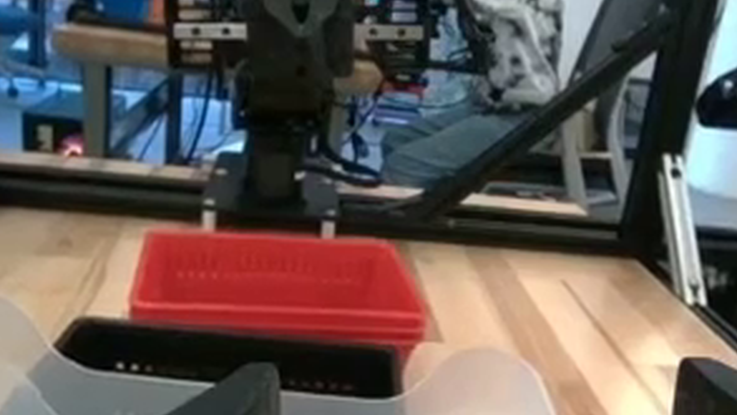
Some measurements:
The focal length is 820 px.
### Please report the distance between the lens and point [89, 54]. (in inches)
~77.8 inches

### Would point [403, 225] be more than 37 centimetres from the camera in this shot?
Yes

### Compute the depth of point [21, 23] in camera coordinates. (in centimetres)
~397.4 centimetres

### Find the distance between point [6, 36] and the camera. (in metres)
~3.998 metres

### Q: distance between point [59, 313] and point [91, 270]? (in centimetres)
~7.9 centimetres

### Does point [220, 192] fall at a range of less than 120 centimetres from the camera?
Yes

